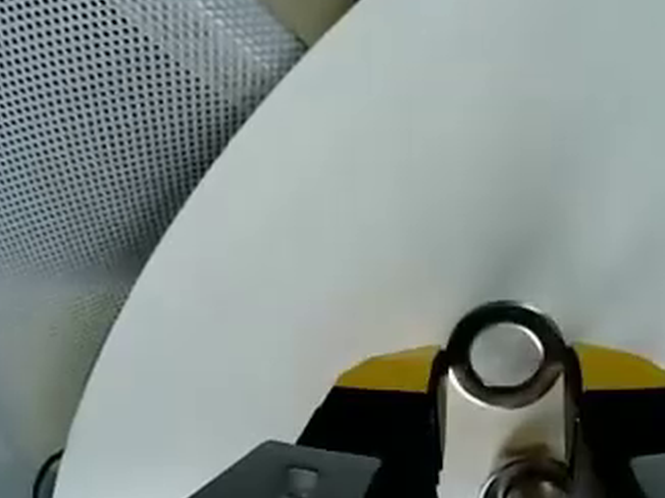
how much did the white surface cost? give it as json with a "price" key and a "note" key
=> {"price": null, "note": "can't tell the price from a photo"}
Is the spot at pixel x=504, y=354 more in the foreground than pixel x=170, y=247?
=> Yep
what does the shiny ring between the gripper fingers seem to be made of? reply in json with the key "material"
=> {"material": "metal"}
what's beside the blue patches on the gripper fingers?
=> the patches are yellow, not blue
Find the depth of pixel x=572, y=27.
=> About 12.3 centimeters
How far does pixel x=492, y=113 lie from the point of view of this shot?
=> About 13.3 centimeters
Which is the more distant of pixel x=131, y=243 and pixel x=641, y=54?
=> Pixel x=131, y=243
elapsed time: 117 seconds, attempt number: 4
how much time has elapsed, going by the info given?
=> 117 seconds
